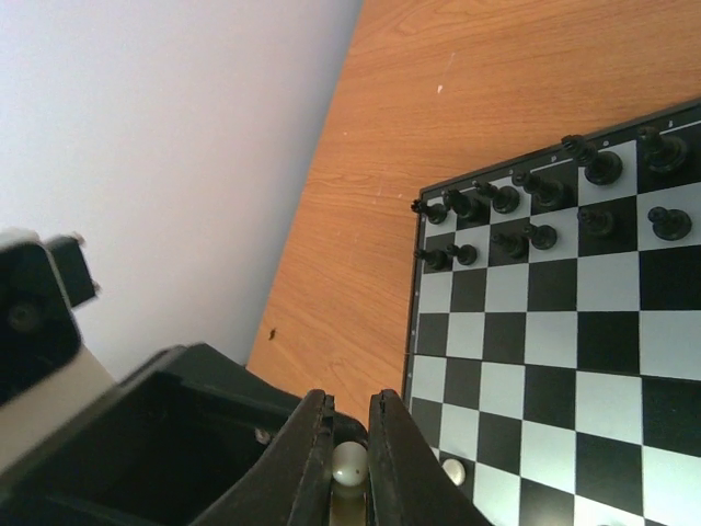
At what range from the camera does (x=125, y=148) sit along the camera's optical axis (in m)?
0.530

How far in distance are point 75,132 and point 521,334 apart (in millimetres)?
529

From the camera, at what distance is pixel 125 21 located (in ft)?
1.643

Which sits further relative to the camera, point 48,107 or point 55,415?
point 48,107

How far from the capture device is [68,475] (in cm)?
11.7

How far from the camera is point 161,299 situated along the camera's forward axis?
591 mm

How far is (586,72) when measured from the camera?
0.940 ft

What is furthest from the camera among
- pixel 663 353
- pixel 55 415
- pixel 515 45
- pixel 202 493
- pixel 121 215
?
pixel 121 215

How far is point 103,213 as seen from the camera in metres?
0.533

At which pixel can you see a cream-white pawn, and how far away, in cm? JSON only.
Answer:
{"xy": [348, 464], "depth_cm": 8.2}

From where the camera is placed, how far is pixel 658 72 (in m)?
0.249

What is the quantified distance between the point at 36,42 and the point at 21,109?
0.244 ft

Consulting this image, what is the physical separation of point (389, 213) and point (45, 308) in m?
0.333

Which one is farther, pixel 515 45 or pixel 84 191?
pixel 84 191

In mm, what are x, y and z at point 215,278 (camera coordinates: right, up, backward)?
(-196, -26, -623)

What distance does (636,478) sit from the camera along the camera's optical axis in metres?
0.200

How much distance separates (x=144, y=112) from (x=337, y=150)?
0.808 ft

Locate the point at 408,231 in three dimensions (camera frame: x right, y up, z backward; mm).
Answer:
(54, 27, -400)
